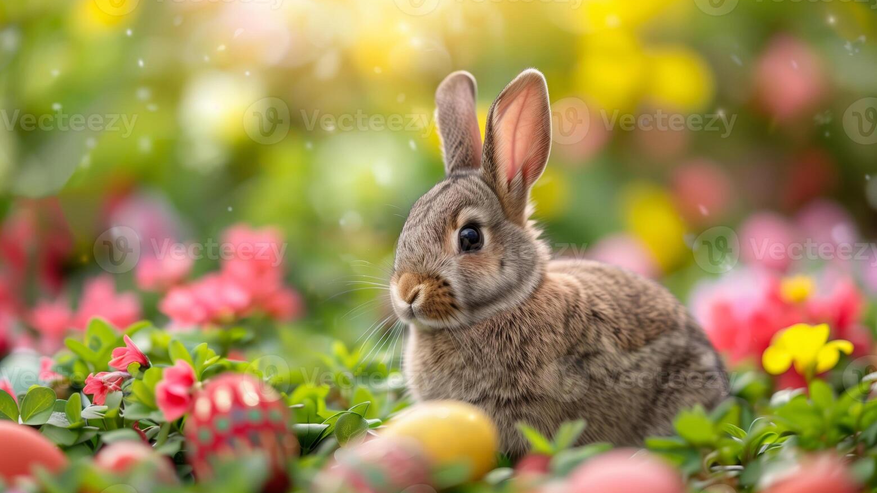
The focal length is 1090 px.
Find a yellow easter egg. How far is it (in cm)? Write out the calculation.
Location: (448, 433)
Edge pixels: (392, 418), (496, 449)
Size in pixels = √((496 − 392)² + (449 − 418)²) = 109 px
Actual size ≈ 4.9 cm
Depth = focal length × actual size / size in pixels = 1090 × 4.9 / 109 = 49.0 cm
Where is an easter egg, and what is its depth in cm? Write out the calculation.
Location: (239, 425)
Edge pixels: (192, 408), (297, 449)
Size in pixels = √((297 − 192)² + (449 − 408)²) = 113 px
Actual size ≈ 5.0 cm
Depth = focal length × actual size / size in pixels = 1090 × 5.0 / 113 = 48.2 cm
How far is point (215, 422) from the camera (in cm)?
47.6
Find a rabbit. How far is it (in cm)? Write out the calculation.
Location: (531, 296)
Edge pixels: (437, 92), (637, 444)
Size in pixels = √((637 − 437)² + (444 − 92)²) = 405 px
Actual size ≈ 21.9 cm
Depth = focal length × actual size / size in pixels = 1090 × 21.9 / 405 = 58.9 cm
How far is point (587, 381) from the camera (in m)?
0.570
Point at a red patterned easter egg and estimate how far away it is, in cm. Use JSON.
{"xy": [383, 485], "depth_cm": 43.7}
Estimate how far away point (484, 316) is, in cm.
58.6
